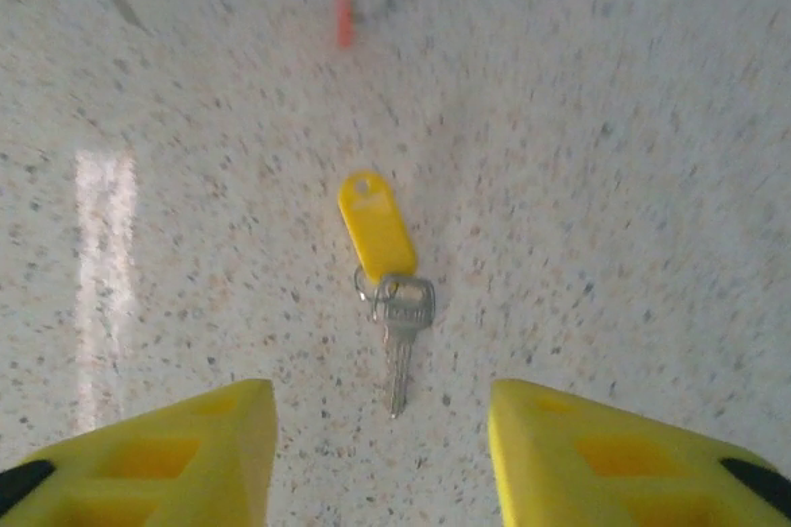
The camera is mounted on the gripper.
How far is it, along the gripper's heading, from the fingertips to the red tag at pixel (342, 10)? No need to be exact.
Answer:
Around 8 in to go.
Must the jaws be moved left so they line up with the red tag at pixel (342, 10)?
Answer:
Yes
